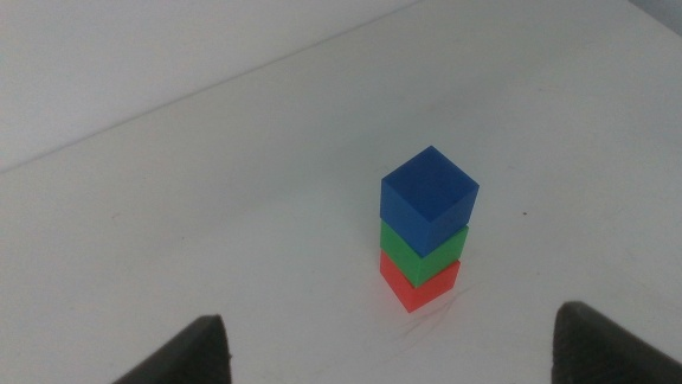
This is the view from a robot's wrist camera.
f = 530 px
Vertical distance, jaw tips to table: 34.3 cm
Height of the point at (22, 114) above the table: 6.8 cm
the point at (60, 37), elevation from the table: 13.2 cm
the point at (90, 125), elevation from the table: 2.0 cm
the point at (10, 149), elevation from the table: 3.1 cm
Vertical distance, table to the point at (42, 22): 15.3 cm
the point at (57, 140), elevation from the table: 1.8 cm
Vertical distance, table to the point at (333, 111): 0.0 cm
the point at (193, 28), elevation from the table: 8.9 cm
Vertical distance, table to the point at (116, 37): 11.1 cm
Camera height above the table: 45.8 cm
